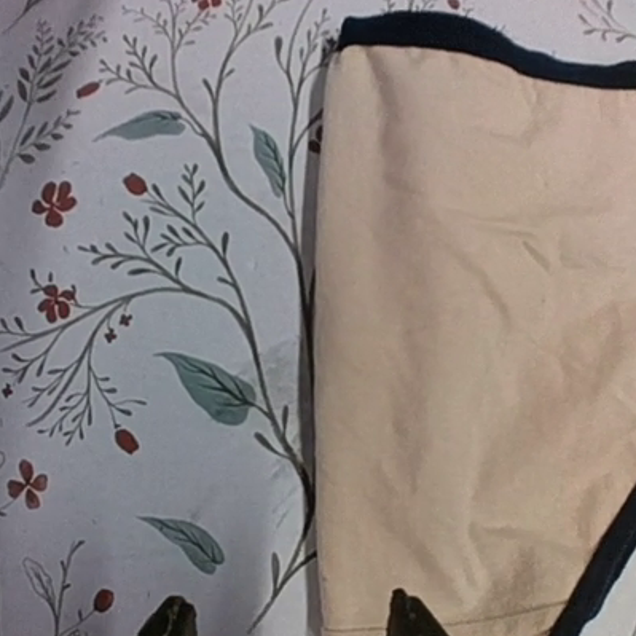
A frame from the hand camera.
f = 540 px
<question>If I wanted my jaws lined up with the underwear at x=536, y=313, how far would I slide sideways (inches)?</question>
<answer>Right by 3.0 inches</answer>
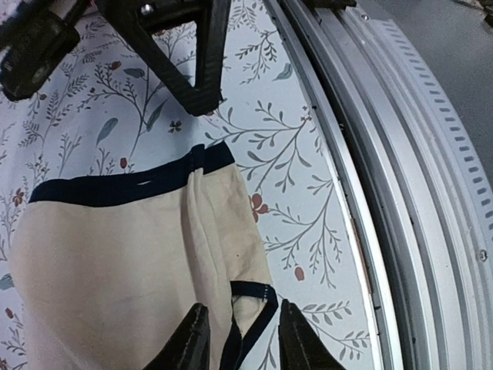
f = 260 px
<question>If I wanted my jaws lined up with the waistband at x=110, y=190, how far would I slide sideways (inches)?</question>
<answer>Left by 3.4 inches</answer>
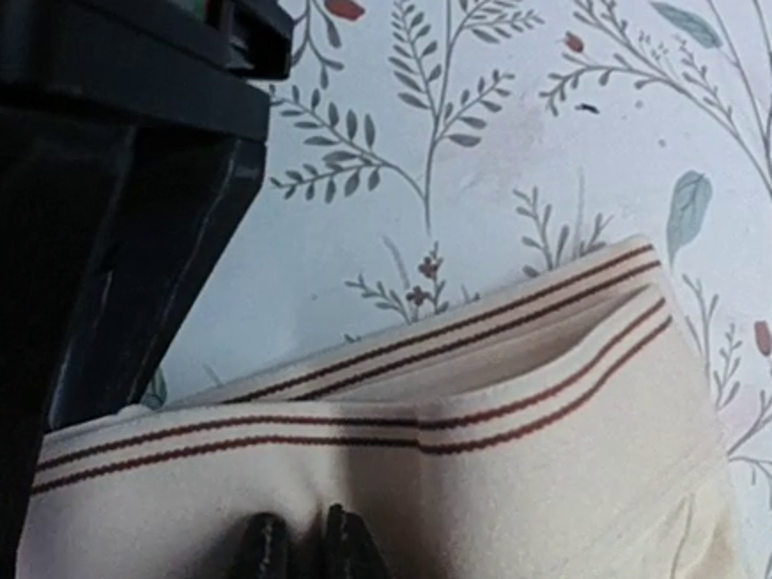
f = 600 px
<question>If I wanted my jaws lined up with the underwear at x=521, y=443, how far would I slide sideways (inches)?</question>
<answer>Right by 1.3 inches</answer>
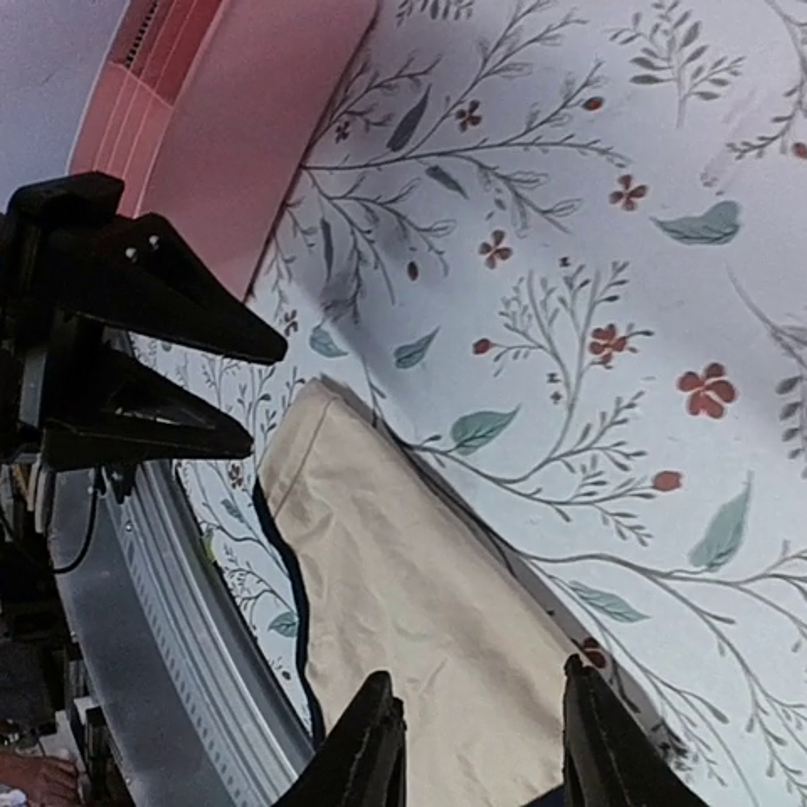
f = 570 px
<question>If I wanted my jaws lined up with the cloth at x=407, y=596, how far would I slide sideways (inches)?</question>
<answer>Left by 1.1 inches</answer>
